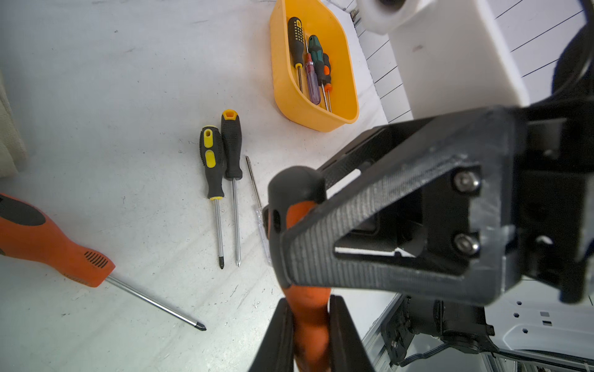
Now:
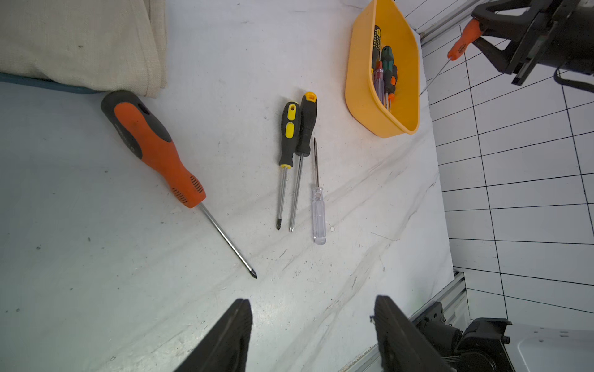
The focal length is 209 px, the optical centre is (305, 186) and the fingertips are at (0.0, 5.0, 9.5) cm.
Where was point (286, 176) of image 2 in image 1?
[220, 208]
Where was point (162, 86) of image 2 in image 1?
[21, 158]
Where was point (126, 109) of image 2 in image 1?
out of view
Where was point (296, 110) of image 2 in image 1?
[213, 134]
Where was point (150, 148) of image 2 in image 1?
[12, 241]
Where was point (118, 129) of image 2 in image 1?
out of view
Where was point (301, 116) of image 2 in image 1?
[222, 139]
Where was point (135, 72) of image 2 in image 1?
out of view
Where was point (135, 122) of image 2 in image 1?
out of view
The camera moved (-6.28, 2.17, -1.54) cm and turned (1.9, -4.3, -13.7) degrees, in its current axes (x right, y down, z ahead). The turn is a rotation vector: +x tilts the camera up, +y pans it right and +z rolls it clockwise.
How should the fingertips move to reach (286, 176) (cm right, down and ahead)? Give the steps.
In image 1: (220, 208)
Lens distortion: small
Without the rotation = (220, 208) rotated by (-1.9, 4.3, 13.7) degrees = (234, 196)
Disparity in x = 234 − 286 = -52 px
Pixels from centre = 234 − 305 = -71 px
Depth = (focal length × move right − pixels from centre × move ahead) / disparity = (209 × (-6.28) − (-71) × (-1.54)) / (-52) = (-1312.52 − 109.34) / (-52) = -1421.86 / (-52) = 27.3 cm
Right of the camera = (x − centre x) × depth / focal length = (286 − 305) × 27.3 / 209 = -2.5 cm
Down from the camera = (y − centre y) × depth / focal length = (176 − 186) × 27.3 / 209 = -1.3 cm
Offset = (right, down, depth) − fingertips = (-2.5, -1.3, 27.3) − (0.0, 5.0, 9.5) = (-2.5, -6.3, 17.8) cm
Is that point where the fingertips would close? no
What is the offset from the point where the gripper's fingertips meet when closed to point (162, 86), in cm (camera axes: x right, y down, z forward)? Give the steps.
In image 1: (21, 158)
Lens distortion: small
Without the rotation = (21, 158) rotated by (-1.9, 4.3, 13.7) degrees = (76, 109)
Disparity in x = 76 − 162 = -86 px
Pixels from centre = 76 − 305 = -229 px
Depth = (focal length × move right − pixels from centre × move ahead) / disparity = (209 × (-6.28) − (-229) × (-1.54)) / (-86) = (-1312.52 − 352.66) / (-86) = -1665.18 / (-86) = 19.4 cm
Right of the camera ≈ -13.4 cm
Down from the camera ≈ -8.7 cm
Offset = (right, down, depth) − fingertips = (-13.4, -8.7, 19.4) − (0.0, 5.0, 9.5) = (-13.4, -13.7, 9.9) cm
Is that point where the fingertips would close? no
